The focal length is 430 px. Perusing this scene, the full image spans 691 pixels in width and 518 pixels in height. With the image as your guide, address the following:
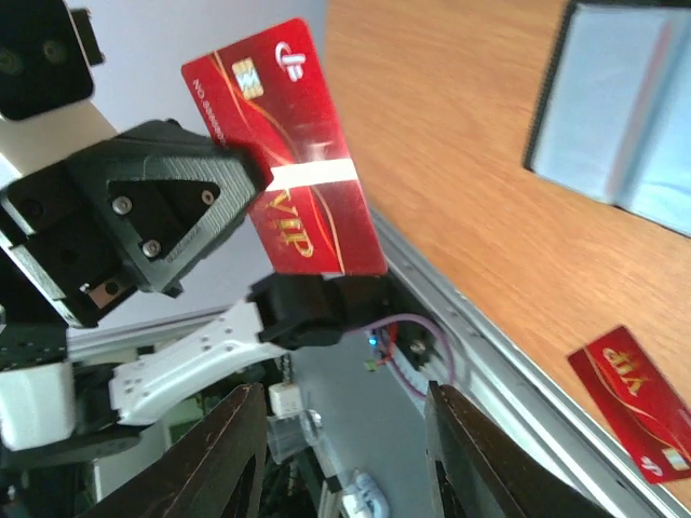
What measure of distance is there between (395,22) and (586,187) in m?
0.263

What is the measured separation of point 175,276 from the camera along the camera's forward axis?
0.184 metres

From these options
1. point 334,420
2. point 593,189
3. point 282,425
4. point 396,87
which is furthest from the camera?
point 282,425

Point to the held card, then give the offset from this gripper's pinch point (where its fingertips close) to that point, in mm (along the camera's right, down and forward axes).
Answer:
[286, 151], offset (-19, -68, 46)

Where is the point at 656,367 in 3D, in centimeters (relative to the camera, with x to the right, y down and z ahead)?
(18.0, 6.4, 24.0)

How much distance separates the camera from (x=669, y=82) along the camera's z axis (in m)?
0.201

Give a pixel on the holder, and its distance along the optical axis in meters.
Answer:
(637, 120), 0.216 meters

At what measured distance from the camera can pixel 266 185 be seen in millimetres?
153

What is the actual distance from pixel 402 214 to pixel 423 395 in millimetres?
198

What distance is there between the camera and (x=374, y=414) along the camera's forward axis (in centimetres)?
59.6

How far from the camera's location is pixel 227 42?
1.871 feet

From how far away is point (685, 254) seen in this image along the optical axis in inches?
8.57

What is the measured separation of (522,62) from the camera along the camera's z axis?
28.8 cm

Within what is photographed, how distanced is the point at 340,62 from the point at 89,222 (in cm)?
42.4

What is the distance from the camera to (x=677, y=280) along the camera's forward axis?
22.3 cm

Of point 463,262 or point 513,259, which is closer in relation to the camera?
point 513,259

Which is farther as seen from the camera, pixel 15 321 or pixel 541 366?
pixel 541 366

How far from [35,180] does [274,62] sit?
10.7 centimetres

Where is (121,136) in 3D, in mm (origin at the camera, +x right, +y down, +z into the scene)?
(-92, -50, 176)
